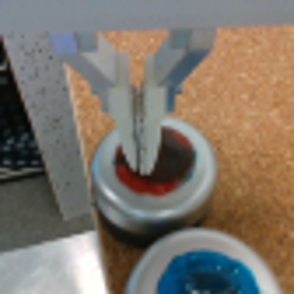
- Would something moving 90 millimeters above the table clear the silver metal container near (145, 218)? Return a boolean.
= true
